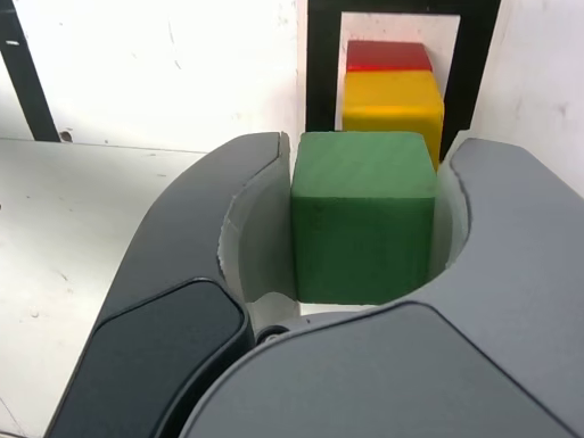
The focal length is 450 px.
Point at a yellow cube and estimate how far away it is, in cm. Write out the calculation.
Position in the image: (381, 99)
Edges: (343, 112), (442, 120)
Size in the image = sqrt((442 - 343)**2 + (120 - 112)**2) = 99 px
Actual size ~ 3.8 cm
Distance from the camera = focal length * actual size / size in the image = 450 * 3.8 / 99 = 17.3 cm
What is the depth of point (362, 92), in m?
0.182
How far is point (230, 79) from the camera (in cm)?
26.3
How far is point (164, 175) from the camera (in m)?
0.310
